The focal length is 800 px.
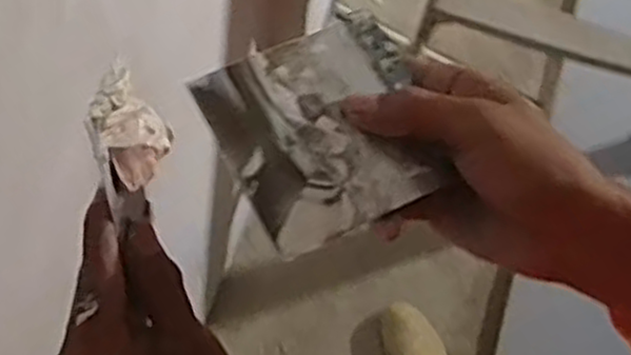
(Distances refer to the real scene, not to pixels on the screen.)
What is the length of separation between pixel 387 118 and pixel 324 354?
1.236 metres

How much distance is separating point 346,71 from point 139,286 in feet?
0.462

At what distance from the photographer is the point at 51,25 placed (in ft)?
1.497

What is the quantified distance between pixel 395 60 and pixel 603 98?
140.5cm

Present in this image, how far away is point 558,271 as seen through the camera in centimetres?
38.2

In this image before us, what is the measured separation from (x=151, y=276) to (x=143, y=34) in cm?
30.2

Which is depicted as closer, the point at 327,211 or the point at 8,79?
the point at 327,211

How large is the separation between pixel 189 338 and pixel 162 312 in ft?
0.066

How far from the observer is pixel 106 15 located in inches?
20.47

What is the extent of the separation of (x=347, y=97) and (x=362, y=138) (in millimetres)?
22

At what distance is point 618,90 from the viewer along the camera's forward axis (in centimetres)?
165.3

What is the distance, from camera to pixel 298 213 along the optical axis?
0.360 meters

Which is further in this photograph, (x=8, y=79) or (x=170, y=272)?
(x=8, y=79)

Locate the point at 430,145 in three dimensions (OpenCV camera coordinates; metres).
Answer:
(0.055, -0.016, 0.384)

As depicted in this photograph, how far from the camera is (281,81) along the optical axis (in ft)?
1.251

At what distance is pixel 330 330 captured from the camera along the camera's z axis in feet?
5.151

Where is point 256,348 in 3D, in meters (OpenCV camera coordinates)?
(-0.110, 0.314, 1.514)

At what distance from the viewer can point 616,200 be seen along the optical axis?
0.357m

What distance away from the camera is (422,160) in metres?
0.385

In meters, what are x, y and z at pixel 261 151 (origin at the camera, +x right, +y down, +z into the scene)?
(-0.025, -0.012, 0.366)

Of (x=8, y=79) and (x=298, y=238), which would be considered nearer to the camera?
(x=298, y=238)
